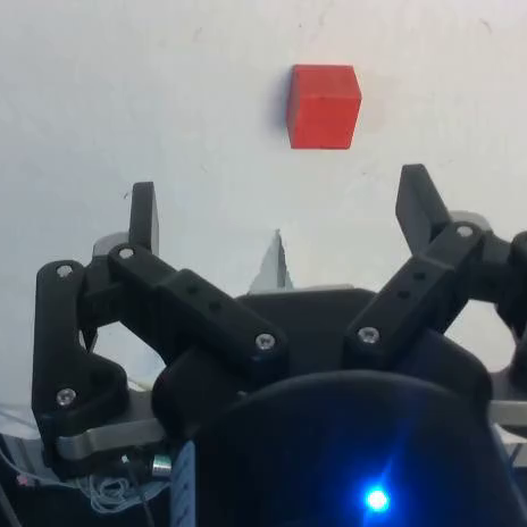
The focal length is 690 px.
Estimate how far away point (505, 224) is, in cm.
69.9
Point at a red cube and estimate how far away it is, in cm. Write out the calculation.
Location: (325, 95)
Edge pixels: (324, 65), (324, 148)
Apparent size = 148 - 65 = 83 px
Actual size ~ 6.7 cm
Depth = focal length * actual size / apparent size = 690 * 6.7 / 83 = 55.7 cm
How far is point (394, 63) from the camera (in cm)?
57.4
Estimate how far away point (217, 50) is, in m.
0.56
